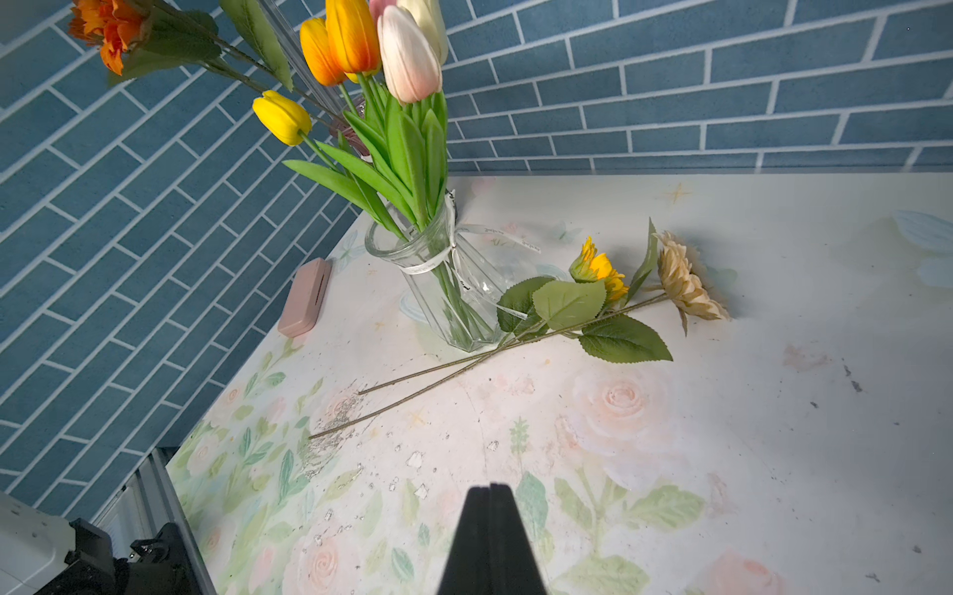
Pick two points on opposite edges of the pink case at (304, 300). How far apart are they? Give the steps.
True span ≈ 16.0 cm
Edges: (292, 337), (319, 258)
Span in pixels = √((319 - 292)² + (337 - 258)²) = 83 px
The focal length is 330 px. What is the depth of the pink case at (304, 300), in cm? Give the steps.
Distance = focal length × true span / span in pixels = 330 × 16.0 / 83 = 63.6 cm
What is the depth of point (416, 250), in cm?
31.9
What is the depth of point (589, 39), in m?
0.403
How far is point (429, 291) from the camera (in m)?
0.371
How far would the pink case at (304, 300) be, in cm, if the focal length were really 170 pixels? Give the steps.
Distance = focal length × true span / span in pixels = 170 × 16.0 / 83 = 32.8 cm
